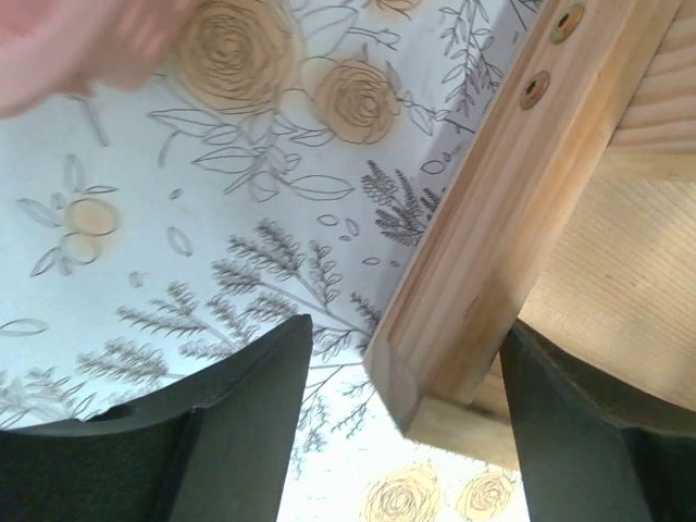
Centering the tool tip on the pink perforated plastic basket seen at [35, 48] calls for a sideways translation of 48 millimetres left.
